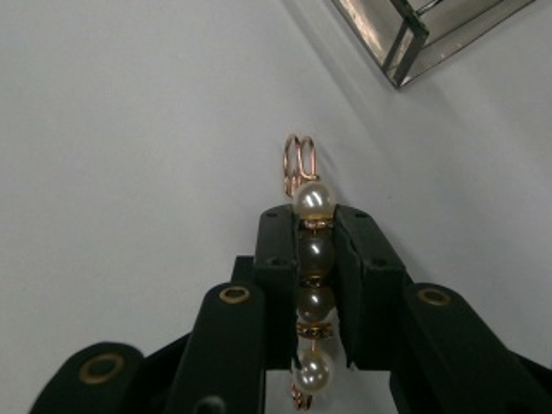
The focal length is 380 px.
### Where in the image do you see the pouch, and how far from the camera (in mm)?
not visible

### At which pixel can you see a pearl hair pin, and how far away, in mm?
<311, 285>, 87 mm

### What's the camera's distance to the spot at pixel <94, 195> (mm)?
116 mm

